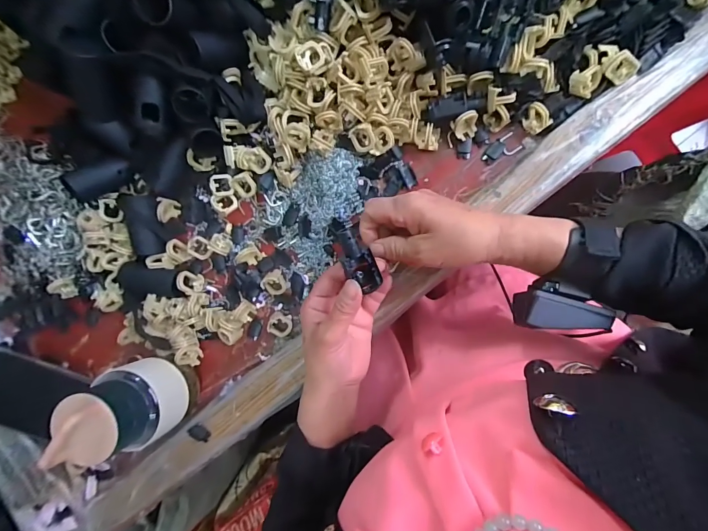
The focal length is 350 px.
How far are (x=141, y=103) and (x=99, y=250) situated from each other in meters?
0.160

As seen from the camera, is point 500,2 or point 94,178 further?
point 94,178

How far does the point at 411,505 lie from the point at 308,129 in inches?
12.29

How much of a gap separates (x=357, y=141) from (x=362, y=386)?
260mm

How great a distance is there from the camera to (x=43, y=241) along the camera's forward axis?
39.5cm

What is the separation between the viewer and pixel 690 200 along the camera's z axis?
1.074 ft

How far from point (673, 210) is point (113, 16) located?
56.2 cm

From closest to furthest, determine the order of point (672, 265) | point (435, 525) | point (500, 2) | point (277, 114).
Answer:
point (435, 525) < point (672, 265) < point (500, 2) < point (277, 114)

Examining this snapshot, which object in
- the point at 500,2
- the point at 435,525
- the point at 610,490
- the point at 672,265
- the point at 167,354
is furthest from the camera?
the point at 167,354

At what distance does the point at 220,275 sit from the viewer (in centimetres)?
38.8

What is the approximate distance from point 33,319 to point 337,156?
398 millimetres

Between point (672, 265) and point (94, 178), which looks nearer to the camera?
point (672, 265)

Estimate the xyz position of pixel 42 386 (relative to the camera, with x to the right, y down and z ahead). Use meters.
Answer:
(-0.423, 0.165, 0.485)

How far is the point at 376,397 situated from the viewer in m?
0.374

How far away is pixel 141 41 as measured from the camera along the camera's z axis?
0.326m

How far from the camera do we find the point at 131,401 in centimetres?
30.3

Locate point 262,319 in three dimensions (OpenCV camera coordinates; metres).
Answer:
(-0.100, 0.059, 0.380)

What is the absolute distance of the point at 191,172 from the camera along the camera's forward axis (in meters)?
0.376

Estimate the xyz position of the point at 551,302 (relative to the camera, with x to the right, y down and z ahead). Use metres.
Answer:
(0.150, 0.028, 0.254)

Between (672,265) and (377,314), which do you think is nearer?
(672,265)

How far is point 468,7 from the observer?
29.2 cm

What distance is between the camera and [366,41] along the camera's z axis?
0.316 meters

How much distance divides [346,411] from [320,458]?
47 mm
